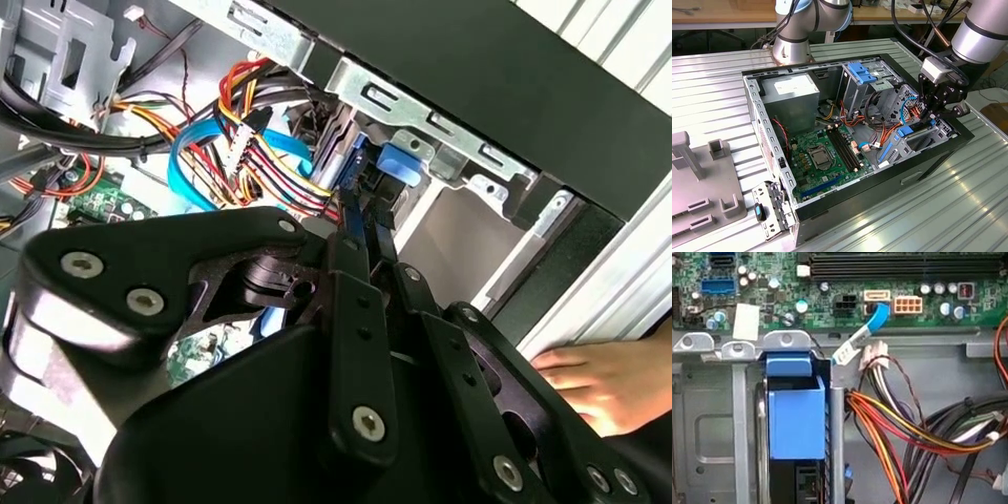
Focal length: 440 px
**What margin of depth does the spot at pixel (713, 466) have over the disk at (796, 434)?
[a] 14.9 cm
[b] 32.0 cm**
[a]

**From the viewpoint of this shot, is the spot at pixel (900, 304) under 67 cm away?
[a] No
[b] Yes**
[b]

**Checking: how far is the spot at pixel (748, 443) from my camera right now?
[a] 6.0 cm
[b] 16.6 cm
[c] 10.0 cm**
[b]

**Please tell me the depth of the spot at pixel (721, 285) as seen from the camera.
[a] 29.3 cm
[b] 17.6 cm
[c] 48.8 cm
[d] 81.4 cm**
[a]

**Depth to the spot at pixel (955, 259), please.
[a] 31.1 cm
[b] 55.4 cm**
[a]

**Range to the spot at pixel (970, 325)?
[a] 87.6 cm
[b] 32.4 cm
[c] 53.2 cm**
[b]

